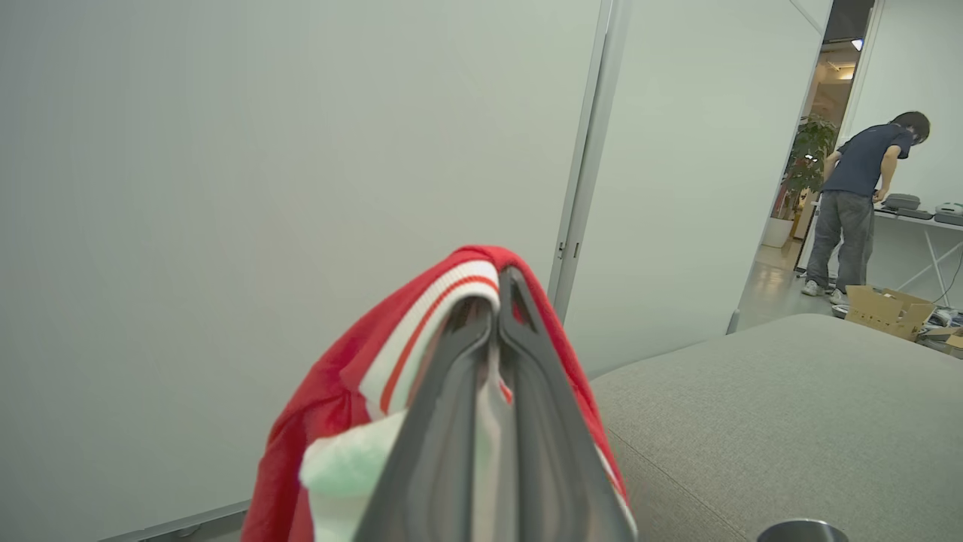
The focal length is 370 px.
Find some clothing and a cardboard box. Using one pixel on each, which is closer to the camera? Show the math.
Clothing: at (854, 178), depth: about 222.6 cm
Cardboard box: at (891, 311), depth: about 160.9 cm
Depths: 160.9 < 222.6
Closer: cardboard box
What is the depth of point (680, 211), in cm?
98.2
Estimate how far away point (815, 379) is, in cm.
60.2
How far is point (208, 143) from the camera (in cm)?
40.7
